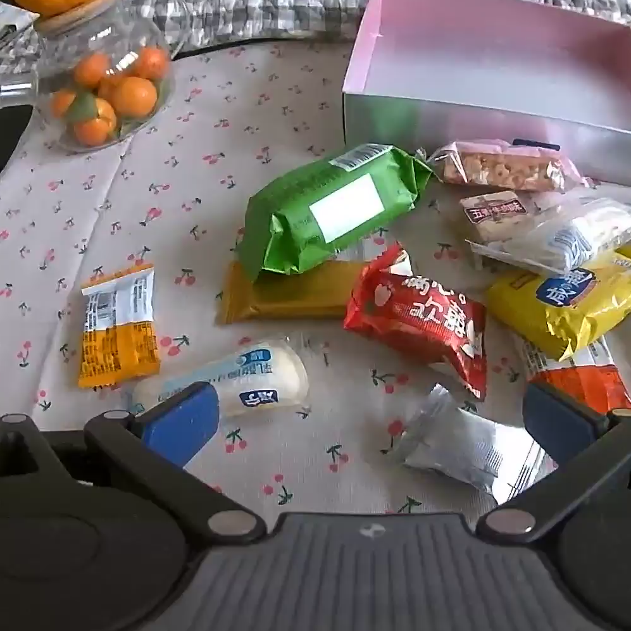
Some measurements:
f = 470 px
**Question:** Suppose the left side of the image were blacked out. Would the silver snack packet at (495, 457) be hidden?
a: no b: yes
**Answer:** a

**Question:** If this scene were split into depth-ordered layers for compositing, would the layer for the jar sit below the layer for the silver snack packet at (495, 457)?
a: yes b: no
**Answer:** a

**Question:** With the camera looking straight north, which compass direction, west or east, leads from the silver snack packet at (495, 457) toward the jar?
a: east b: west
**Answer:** b

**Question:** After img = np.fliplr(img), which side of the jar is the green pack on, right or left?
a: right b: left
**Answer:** b

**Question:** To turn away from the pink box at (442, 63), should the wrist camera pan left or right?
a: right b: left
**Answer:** b

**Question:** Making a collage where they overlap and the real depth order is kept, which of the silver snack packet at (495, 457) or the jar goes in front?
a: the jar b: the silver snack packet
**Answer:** b

